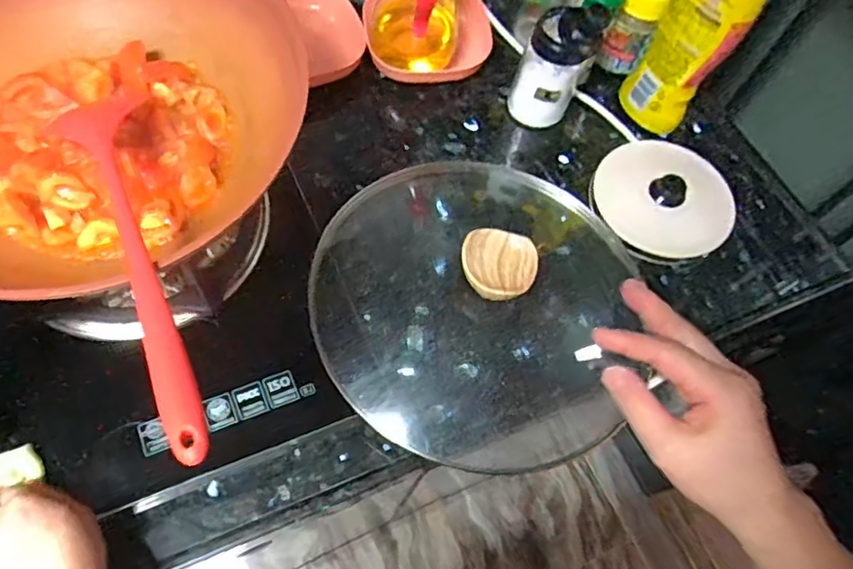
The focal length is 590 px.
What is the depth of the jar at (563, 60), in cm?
59.4
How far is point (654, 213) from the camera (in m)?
0.586
